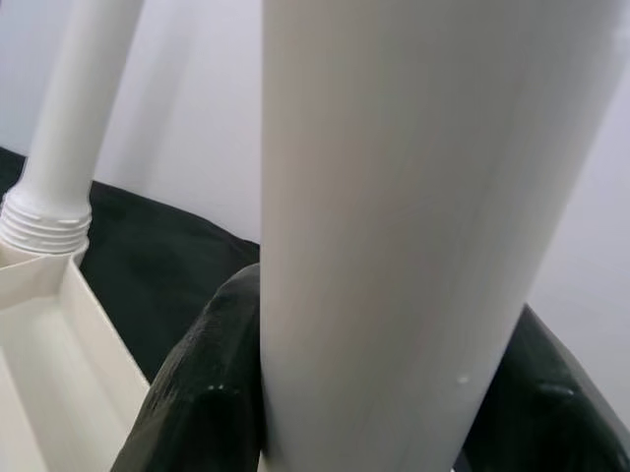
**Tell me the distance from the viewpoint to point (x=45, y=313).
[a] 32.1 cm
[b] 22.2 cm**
a

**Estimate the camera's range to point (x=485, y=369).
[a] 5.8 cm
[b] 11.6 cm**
a

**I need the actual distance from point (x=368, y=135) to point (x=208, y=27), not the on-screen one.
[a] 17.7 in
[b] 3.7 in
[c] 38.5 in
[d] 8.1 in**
a

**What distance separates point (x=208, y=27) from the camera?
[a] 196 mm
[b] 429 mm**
b

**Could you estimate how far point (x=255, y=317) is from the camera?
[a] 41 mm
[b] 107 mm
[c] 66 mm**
c

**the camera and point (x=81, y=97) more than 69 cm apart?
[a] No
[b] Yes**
a

